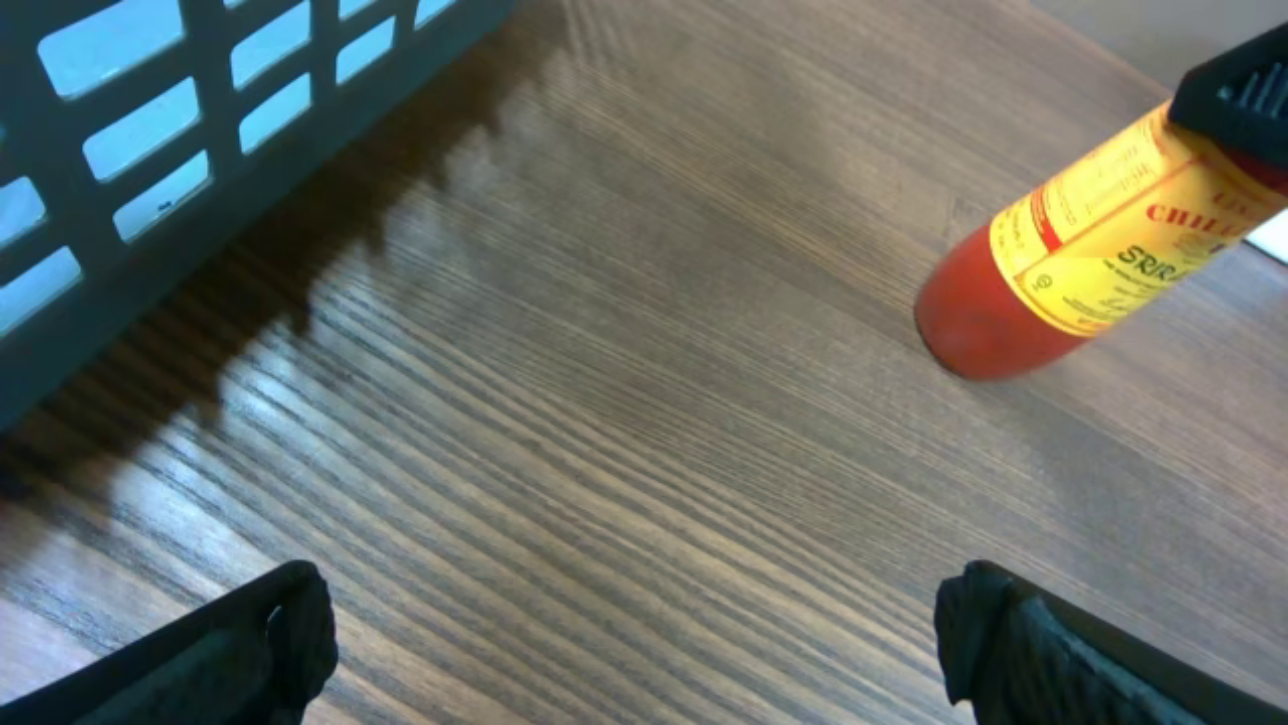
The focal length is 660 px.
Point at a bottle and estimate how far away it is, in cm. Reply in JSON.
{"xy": [1119, 228], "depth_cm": 21.0}
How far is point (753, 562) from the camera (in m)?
0.212
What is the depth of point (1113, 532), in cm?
27.1
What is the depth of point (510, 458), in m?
0.202
